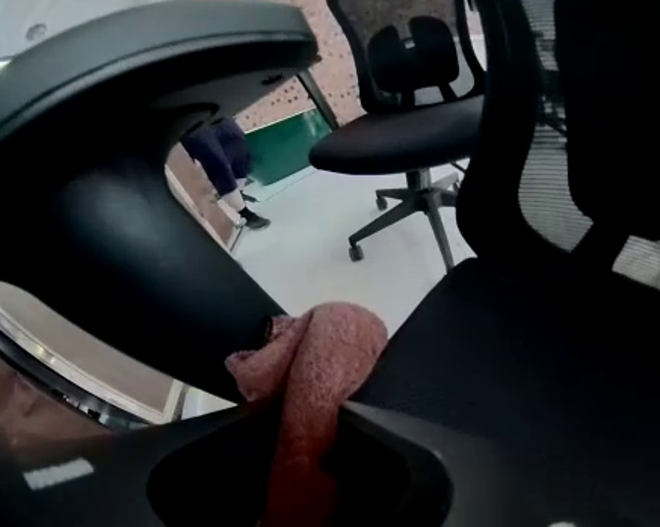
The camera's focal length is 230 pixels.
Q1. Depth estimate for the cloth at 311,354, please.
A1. 4 in

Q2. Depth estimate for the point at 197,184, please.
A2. 36 in

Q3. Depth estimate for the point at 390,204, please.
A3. 45 in

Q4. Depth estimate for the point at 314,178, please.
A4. 76 in

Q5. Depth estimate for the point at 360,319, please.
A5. 4 in

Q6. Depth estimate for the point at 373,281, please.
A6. 32 in

